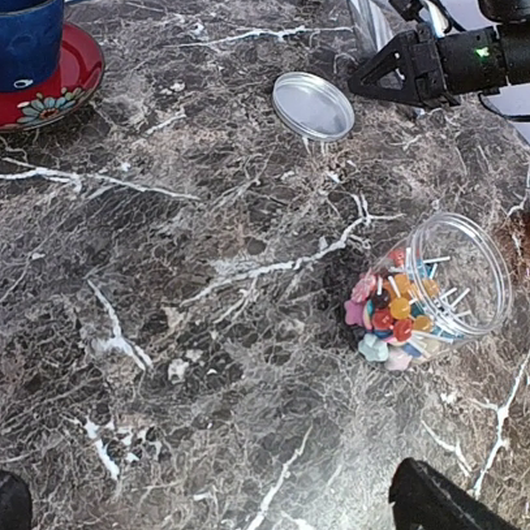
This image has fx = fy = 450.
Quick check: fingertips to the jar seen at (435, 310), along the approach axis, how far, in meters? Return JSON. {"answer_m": 0.142}
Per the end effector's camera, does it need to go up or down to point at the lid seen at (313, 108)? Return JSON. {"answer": "up"}
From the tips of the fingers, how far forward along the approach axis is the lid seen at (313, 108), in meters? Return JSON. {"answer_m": 0.379}
